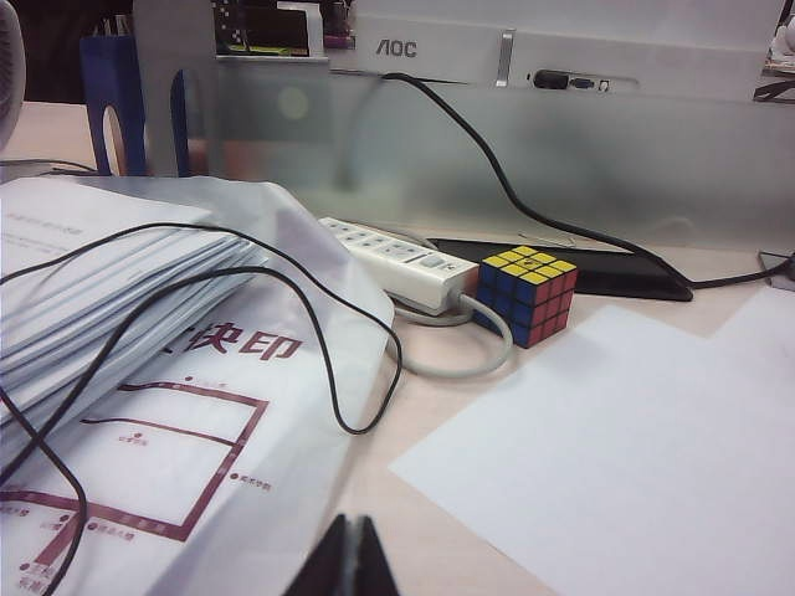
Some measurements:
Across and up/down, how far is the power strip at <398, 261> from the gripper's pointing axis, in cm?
You'd move 0.3 centimeters to the left and 12.8 centimeters down.
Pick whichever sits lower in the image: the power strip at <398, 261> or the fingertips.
The fingertips are lower in the image.
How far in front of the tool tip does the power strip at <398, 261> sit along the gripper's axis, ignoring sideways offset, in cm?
Something like 37.7 centimeters.
